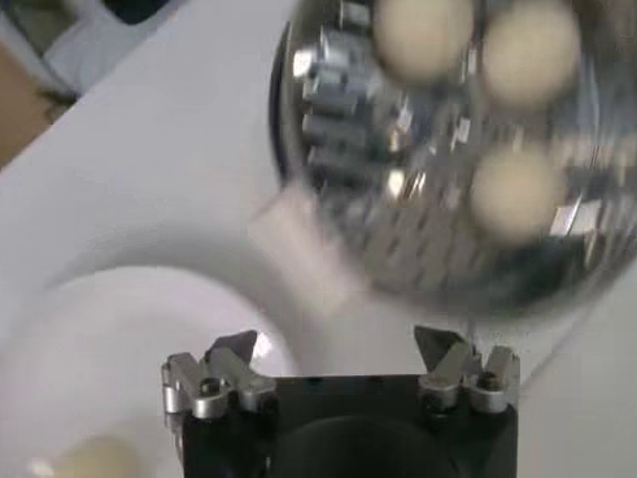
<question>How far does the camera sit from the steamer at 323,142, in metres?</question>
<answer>0.325 metres, roughly.</answer>
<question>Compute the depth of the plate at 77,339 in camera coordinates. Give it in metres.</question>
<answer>Around 0.430 metres.</answer>
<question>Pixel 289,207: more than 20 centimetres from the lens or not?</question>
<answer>yes</answer>
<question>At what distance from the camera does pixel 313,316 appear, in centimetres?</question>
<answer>Looks like 48.6 centimetres.</answer>
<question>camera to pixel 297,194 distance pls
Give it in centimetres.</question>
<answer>It's about 27.0 centimetres away.</answer>
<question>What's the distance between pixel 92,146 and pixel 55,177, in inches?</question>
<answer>Around 1.9 inches, point to point.</answer>
